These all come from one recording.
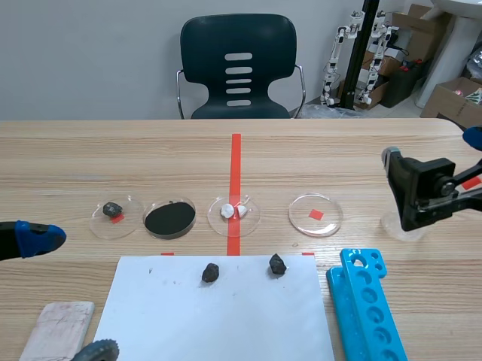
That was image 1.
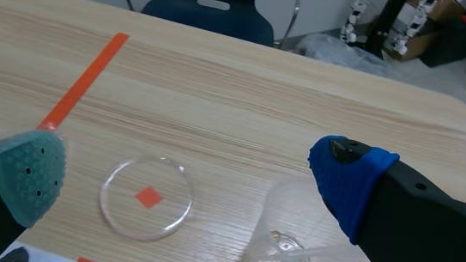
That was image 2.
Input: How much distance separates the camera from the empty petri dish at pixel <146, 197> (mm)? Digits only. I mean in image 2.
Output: 340
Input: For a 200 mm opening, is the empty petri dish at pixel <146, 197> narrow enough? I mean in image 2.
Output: yes
